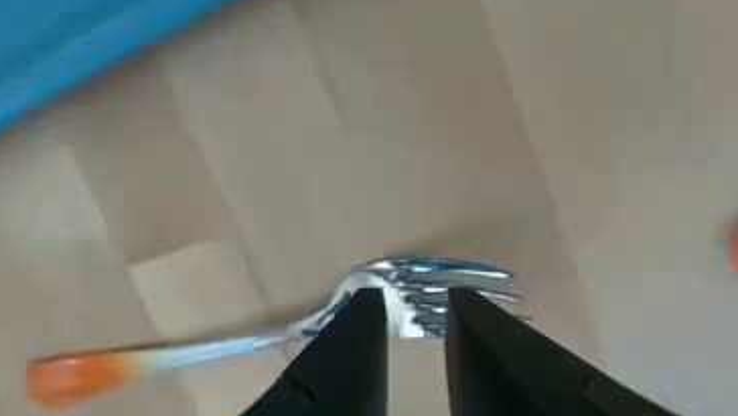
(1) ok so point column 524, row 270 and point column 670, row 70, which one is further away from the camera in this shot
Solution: point column 524, row 270
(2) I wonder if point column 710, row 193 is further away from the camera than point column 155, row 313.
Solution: no
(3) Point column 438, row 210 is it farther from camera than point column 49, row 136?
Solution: no
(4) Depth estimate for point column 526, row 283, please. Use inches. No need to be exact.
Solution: approximately 8 inches
